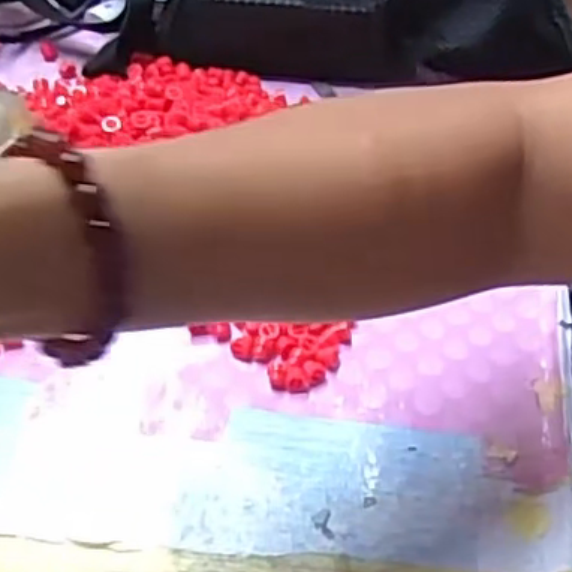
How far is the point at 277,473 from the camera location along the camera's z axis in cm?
36.8

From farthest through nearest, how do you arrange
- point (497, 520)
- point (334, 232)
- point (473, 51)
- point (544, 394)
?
point (473, 51), point (544, 394), point (497, 520), point (334, 232)

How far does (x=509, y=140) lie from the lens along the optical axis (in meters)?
0.270

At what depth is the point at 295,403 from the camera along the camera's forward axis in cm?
39.5

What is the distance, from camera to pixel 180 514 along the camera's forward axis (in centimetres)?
35.7

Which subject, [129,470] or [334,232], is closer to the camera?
[334,232]

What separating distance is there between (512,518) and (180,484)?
0.441 ft

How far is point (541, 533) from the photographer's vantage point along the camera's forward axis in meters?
0.345

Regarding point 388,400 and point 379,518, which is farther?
point 388,400

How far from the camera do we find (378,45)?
55.6cm

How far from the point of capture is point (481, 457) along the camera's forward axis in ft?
1.209

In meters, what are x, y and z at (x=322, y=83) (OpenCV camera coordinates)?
(0.025, -0.134, 0.579)

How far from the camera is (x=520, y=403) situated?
1.281 ft

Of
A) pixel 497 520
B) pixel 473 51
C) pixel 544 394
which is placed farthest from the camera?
pixel 473 51

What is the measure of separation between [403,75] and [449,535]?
32.5 cm

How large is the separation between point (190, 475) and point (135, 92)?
247mm

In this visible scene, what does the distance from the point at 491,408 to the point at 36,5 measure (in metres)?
0.423

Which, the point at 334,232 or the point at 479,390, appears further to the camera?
the point at 479,390

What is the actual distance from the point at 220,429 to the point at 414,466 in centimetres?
8.3

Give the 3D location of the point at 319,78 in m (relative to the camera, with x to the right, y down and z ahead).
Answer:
(0.023, -0.137, 0.577)

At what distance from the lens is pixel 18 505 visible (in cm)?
36.4

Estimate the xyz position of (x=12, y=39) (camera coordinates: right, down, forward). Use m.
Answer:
(-0.186, -0.172, 0.637)

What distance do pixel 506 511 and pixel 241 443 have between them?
0.113m
